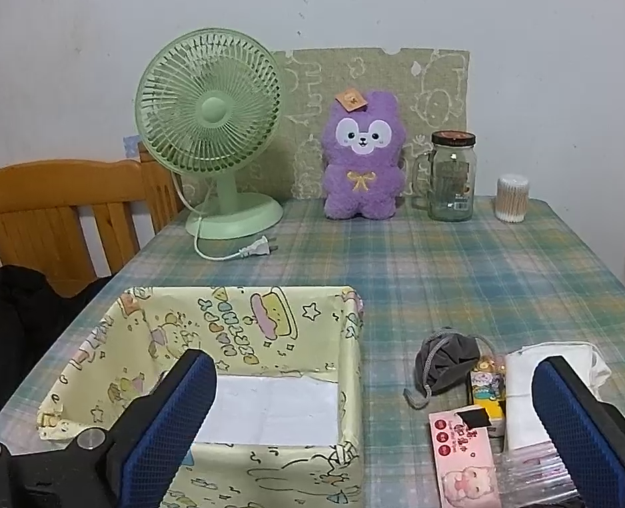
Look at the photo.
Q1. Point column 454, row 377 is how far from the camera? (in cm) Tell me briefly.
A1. Point column 454, row 377 is at a depth of 31.2 cm.

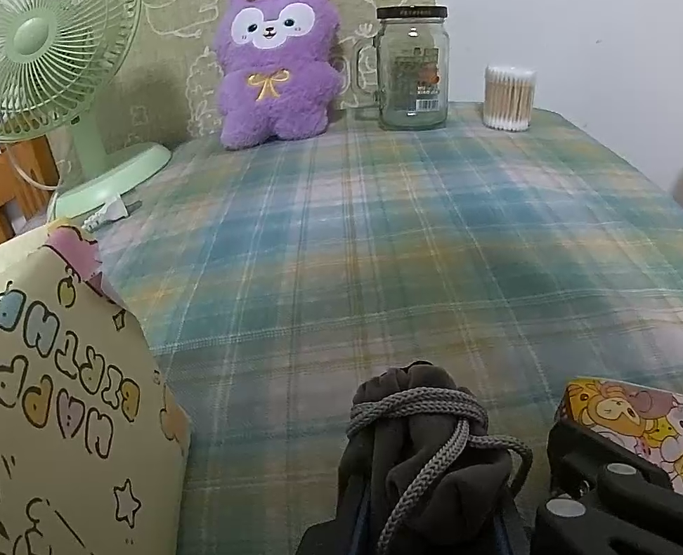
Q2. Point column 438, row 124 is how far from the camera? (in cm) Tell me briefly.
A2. Point column 438, row 124 is at a depth of 44.9 cm.

